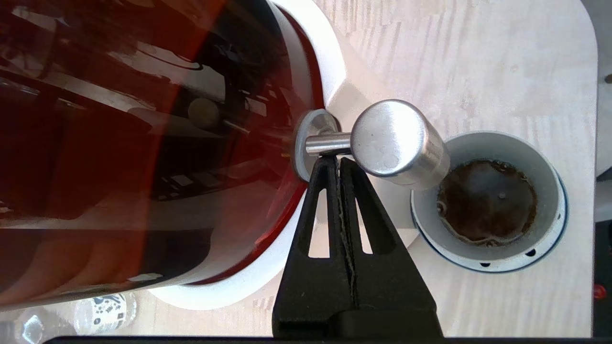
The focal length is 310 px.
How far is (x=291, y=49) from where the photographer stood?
139 mm

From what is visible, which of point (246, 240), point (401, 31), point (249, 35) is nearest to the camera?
point (249, 35)

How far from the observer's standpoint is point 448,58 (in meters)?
0.35

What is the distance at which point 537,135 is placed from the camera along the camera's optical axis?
0.30 metres

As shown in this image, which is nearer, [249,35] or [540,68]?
[249,35]

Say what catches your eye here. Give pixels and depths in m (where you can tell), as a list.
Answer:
- brushed-steel dispenser tap (397, 141): 0.090 m
- grey cup (487, 200)
- small labelled bottle (105, 310): 0.551 m

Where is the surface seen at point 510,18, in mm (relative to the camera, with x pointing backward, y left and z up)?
(-325, -215, 165)

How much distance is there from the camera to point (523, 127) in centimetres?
31.0

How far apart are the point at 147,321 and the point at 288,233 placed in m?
0.57

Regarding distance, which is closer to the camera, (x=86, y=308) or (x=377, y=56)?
(x=377, y=56)

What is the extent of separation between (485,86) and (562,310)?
0.22 m

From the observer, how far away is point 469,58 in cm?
33.7

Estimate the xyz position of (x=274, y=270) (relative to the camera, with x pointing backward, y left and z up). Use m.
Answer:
(-0.148, 0.016, -0.046)

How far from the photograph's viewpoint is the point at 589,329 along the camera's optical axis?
25.8 cm

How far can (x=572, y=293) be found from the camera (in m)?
0.27

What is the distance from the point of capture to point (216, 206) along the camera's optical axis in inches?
4.78

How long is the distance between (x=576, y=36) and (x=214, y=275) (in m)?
0.39

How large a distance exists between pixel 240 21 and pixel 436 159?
86 mm
